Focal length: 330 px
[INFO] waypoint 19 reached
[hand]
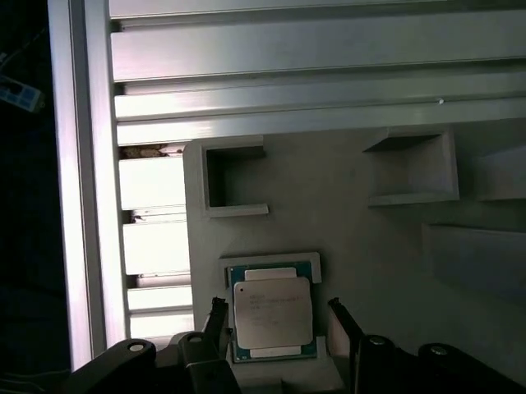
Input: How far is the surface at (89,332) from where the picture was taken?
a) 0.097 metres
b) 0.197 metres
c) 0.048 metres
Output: b
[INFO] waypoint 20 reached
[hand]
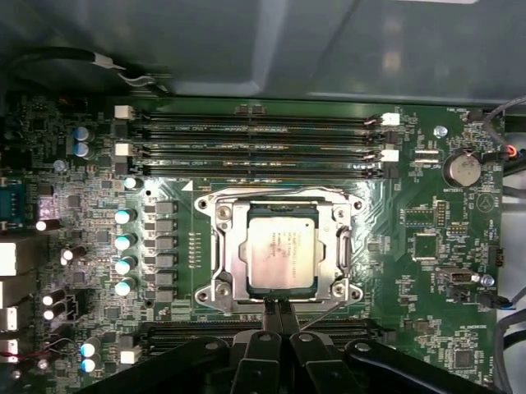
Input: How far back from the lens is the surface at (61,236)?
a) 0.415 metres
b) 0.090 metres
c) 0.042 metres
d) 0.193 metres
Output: d
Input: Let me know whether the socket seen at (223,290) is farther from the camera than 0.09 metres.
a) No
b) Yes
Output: b
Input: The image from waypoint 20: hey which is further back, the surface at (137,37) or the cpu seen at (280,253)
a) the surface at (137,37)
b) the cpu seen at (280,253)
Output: b
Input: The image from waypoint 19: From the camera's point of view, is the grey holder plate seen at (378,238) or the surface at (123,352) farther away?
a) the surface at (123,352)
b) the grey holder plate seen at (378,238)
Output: b
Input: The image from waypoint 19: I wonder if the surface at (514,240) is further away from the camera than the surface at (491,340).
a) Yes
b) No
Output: b
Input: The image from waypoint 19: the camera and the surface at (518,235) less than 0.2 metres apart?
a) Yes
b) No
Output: a
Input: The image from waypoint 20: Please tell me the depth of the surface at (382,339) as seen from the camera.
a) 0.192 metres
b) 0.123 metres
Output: a
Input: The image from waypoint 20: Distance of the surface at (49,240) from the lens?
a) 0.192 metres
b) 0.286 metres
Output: a
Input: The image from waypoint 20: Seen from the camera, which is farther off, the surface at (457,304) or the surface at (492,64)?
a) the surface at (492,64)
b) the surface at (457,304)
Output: b
